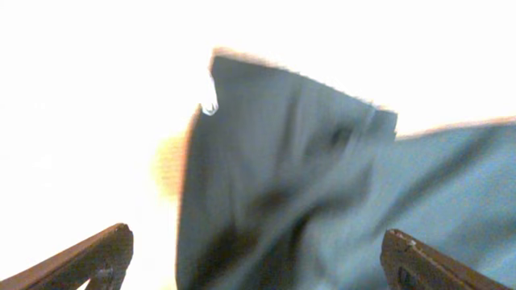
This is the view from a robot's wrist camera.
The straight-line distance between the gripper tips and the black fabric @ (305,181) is 0.12 m.
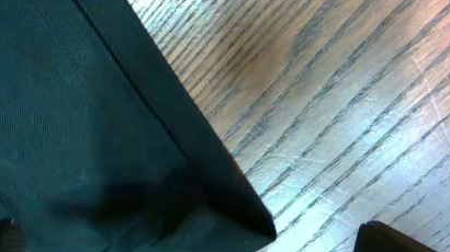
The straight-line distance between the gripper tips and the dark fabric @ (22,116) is 0.10 m.
